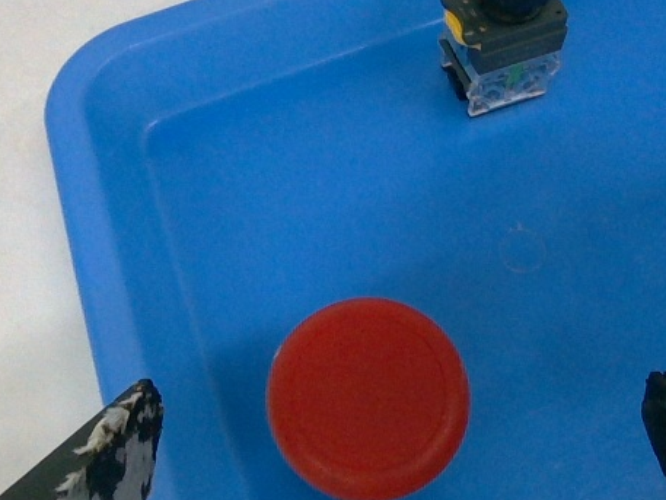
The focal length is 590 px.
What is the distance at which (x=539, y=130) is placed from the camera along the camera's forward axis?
0.219 meters

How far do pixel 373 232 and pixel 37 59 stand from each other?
0.579 feet

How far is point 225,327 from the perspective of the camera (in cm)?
19.7

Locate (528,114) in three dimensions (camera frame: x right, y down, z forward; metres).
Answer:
(0.075, -0.052, 0.223)

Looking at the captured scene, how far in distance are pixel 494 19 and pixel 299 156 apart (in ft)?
0.277

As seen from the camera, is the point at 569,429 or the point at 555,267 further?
the point at 555,267

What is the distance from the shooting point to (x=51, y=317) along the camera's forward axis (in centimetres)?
20.9

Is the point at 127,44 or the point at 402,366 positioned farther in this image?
the point at 127,44

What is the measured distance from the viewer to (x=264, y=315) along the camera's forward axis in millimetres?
198

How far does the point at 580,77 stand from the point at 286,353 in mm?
180

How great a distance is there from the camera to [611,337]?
7.22 inches

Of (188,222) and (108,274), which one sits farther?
(188,222)

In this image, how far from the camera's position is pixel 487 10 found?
18.6 centimetres

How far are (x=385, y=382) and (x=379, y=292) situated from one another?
0.088 m

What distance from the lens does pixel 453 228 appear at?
0.675ft

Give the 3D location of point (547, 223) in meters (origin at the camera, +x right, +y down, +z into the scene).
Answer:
(0.076, -0.009, 0.203)

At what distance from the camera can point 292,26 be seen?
231 millimetres

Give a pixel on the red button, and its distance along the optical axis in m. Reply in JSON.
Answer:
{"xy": [369, 400], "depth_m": 0.109}
